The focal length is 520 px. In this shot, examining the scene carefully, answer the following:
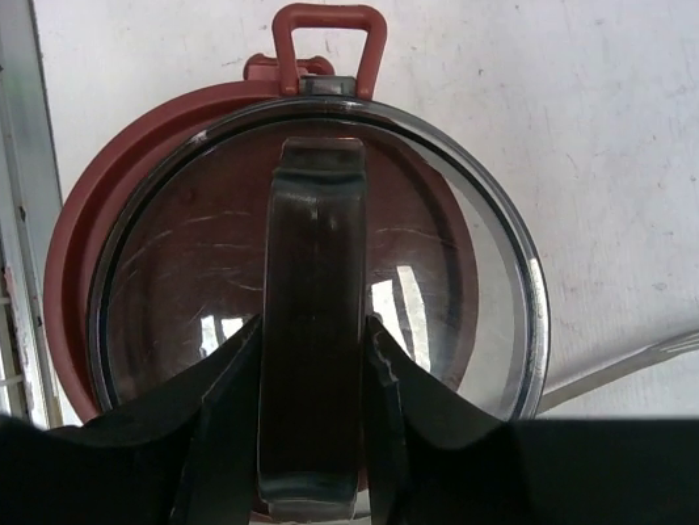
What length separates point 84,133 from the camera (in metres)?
0.31

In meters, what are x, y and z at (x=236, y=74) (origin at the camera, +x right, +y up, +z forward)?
(-0.069, 0.115, 0.314)

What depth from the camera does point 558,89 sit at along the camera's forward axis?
31.9 cm

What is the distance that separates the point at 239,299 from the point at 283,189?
0.183 ft

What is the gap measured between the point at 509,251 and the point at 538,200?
0.566 ft

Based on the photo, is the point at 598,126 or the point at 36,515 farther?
the point at 598,126

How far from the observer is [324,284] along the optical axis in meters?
0.12

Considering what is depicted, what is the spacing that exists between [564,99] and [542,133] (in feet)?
0.08

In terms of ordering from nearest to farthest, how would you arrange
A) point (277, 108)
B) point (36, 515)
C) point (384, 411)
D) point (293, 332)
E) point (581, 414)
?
point (36, 515) < point (384, 411) < point (293, 332) < point (277, 108) < point (581, 414)

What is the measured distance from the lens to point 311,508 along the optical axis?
125 mm

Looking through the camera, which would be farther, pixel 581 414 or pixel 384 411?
pixel 581 414

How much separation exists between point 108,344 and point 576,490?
0.16m

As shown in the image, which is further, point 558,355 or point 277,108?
point 558,355

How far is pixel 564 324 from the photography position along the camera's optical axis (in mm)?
313

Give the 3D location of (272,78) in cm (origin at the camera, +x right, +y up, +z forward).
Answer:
(-2.5, 6.0, 16.7)

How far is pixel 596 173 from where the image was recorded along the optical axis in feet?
1.04

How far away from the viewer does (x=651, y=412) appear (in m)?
0.31

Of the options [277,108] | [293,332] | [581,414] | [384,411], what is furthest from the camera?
[581,414]

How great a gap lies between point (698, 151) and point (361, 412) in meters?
0.31

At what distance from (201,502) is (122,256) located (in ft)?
0.37

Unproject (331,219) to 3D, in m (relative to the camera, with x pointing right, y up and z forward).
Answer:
(-0.004, 0.010, 0.119)

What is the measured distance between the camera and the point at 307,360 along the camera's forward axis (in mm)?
121

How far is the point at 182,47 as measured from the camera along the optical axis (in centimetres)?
31.4
